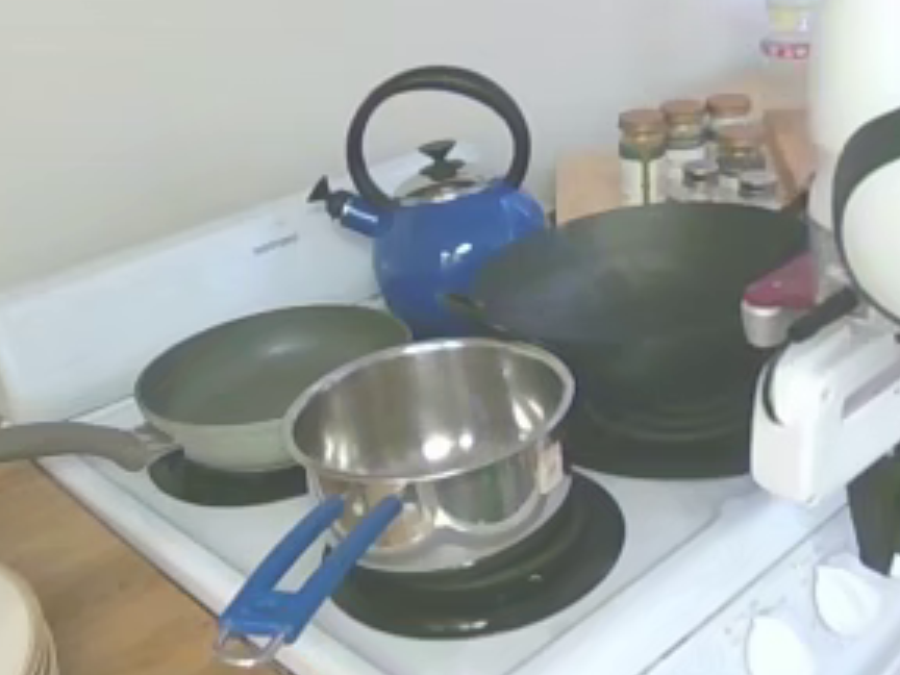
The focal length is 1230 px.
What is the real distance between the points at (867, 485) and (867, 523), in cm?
3.2
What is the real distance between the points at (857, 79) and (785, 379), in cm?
14.4
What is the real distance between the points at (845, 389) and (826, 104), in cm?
13.9
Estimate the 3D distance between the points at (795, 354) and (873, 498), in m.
0.141
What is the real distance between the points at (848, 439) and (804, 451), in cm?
3.4
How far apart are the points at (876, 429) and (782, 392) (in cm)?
7.2
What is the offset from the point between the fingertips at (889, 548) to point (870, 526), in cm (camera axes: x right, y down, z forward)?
-1.5, -1.6, -1.6
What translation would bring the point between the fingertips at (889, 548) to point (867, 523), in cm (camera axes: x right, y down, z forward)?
-1.7, -1.8, -1.5
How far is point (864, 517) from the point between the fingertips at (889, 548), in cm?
3.3
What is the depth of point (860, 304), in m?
0.600
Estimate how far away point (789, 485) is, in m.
0.599
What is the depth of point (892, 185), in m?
0.457
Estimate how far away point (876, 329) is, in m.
0.603
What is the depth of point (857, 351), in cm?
59.3
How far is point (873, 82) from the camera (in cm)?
55.0
